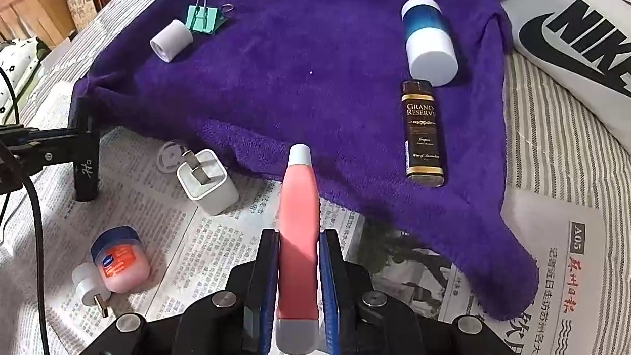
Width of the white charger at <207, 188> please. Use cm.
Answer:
2.7 cm
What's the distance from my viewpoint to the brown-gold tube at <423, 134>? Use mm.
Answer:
181 mm
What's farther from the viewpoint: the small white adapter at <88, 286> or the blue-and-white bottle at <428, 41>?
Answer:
The blue-and-white bottle
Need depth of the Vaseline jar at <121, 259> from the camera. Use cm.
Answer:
15.8 cm
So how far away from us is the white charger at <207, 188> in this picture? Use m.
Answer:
0.167 m
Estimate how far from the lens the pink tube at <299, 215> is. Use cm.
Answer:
12.2 cm
